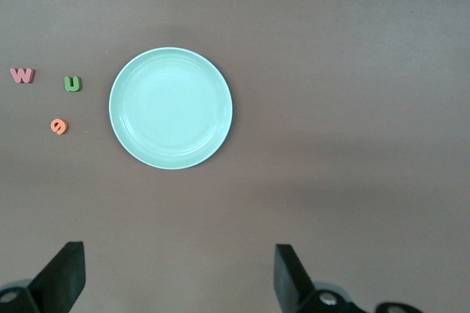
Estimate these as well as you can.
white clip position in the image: No white clip in view
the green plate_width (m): 0.20
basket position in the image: Can't see any basket
